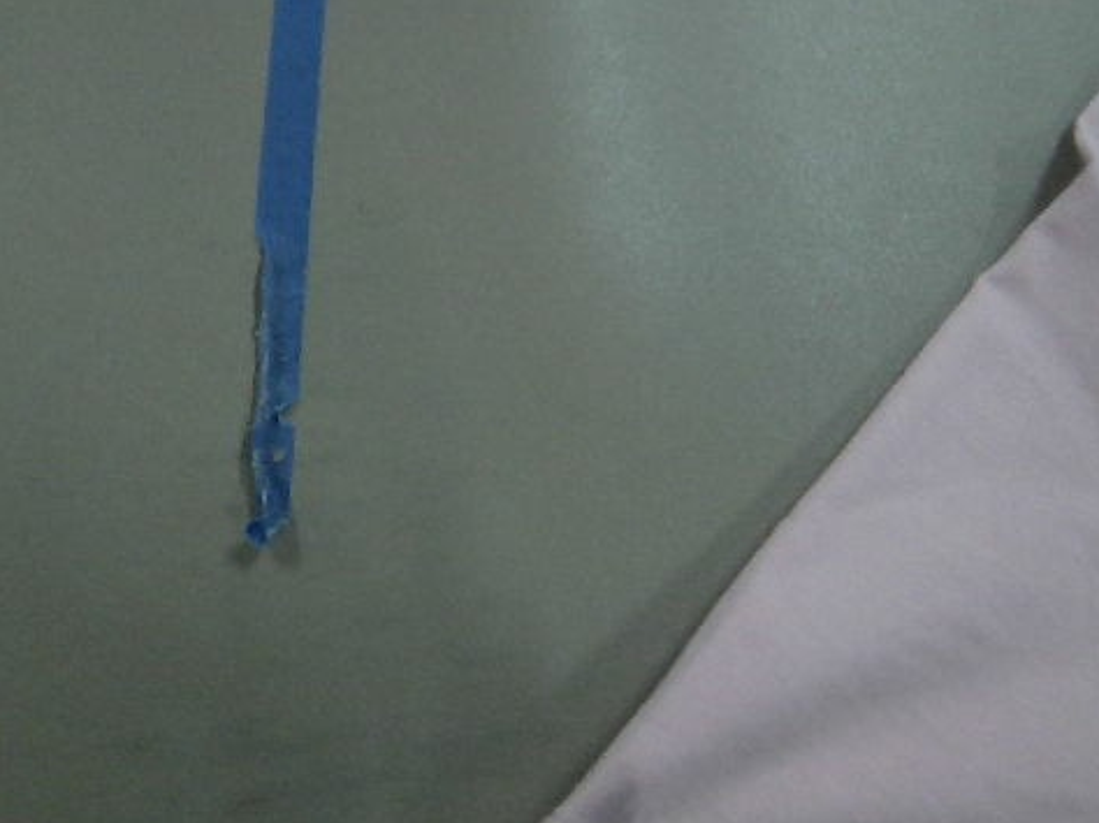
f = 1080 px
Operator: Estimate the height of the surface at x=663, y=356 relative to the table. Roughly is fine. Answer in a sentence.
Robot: Measured up from the table, the surface at x=663, y=356 is at 0 in.
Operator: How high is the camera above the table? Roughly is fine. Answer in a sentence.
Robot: The camera is 7 in above the table.
